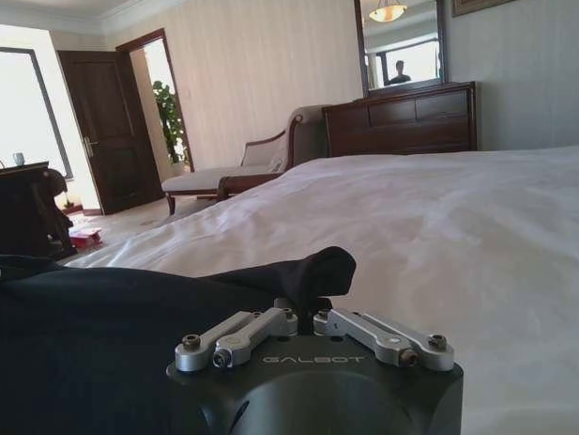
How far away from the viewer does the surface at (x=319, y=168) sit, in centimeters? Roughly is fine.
135cm

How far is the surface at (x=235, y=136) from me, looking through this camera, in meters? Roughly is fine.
4.26m

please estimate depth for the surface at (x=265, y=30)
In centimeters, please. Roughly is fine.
368cm

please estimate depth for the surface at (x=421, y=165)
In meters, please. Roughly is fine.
1.10m

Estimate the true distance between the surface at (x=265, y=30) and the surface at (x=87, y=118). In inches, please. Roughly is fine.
97in

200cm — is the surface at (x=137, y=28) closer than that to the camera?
No

